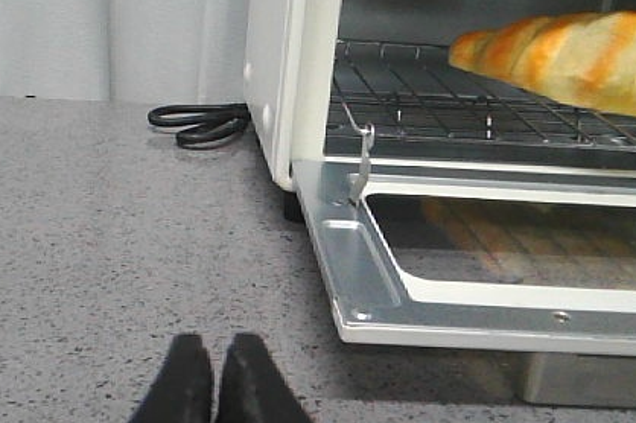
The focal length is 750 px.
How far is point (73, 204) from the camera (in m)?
0.439
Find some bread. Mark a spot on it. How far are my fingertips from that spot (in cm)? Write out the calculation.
Where the fingertips would meet: pixel (217, 388), depth ≈ 11.6 cm
Bread: pixel (609, 61), depth ≈ 39.5 cm
Forward = object depth − fingertip depth = 39.5 − 11.6 = 27.9 cm
Right of the fingertips ≈ 20.4 cm
Down from the fingertips ≈ -9.2 cm
Straight-line distance = √(forward² + right² + down²) = √(27.9² + 20.4² + (-9.2)²) = 35.8 cm
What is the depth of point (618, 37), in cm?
39.9
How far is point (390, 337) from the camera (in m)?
0.266
